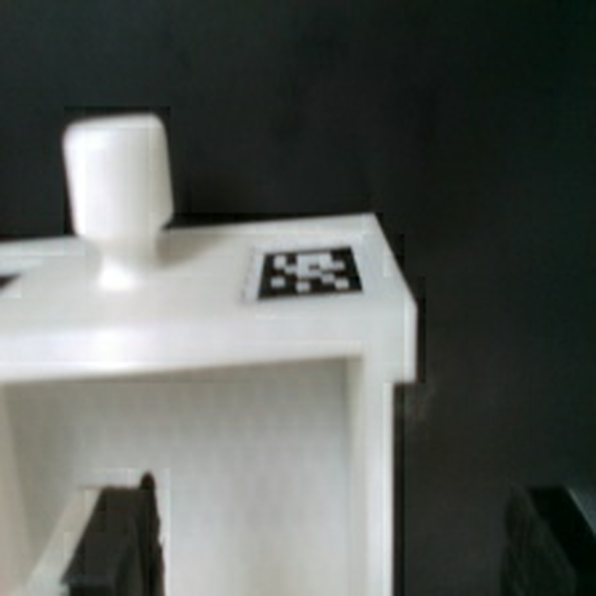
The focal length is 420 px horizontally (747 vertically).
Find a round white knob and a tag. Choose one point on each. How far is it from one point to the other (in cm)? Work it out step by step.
Round white knob: pixel (115, 192), depth ≈ 8.0 cm
Tag: pixel (312, 270), depth ≈ 8.5 cm
Offset across the image ≈ 3.8 cm
Depth offset = 8.5 - 8.0 = 0.5 cm
Total distance = √(offset across the image² + depth offset²) = √(3.8² + 0.5²) = 3.8 cm
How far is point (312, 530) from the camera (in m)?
0.129
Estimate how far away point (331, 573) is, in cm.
13.1
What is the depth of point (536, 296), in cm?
11.7
